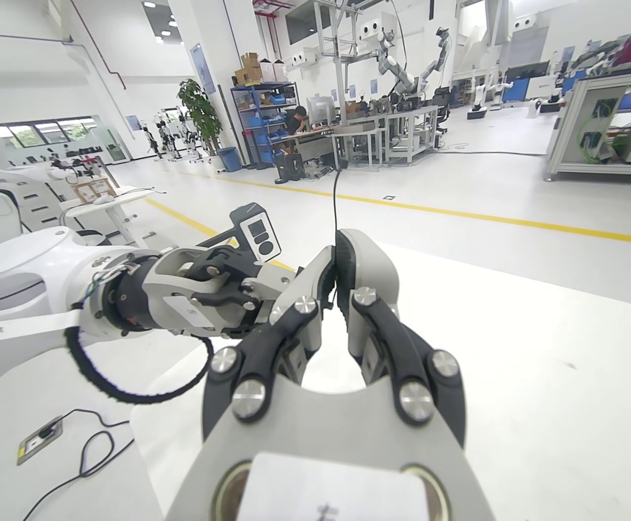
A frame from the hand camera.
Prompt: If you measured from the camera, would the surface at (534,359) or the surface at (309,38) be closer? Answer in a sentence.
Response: Pretty sure it's the surface at (534,359).

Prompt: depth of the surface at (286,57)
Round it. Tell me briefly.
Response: 5.6m from the camera.

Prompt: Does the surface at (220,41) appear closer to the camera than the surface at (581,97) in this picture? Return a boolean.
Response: False

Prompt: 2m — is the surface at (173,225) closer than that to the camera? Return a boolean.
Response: False

